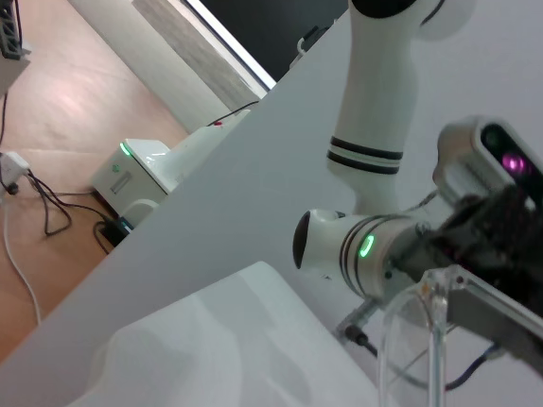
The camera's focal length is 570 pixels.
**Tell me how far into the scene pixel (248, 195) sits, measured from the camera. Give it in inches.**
Estimated at 31.0 in.

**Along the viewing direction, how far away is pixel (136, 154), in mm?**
It's roughly 2081 mm from the lens.

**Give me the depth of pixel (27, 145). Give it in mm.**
The camera is 2080 mm from pixel (27, 145).

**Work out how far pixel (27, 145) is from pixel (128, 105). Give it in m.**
Straight line: 1.229 m.

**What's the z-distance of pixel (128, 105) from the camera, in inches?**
128.2 in, roughly.

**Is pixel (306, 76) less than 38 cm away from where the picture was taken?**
no

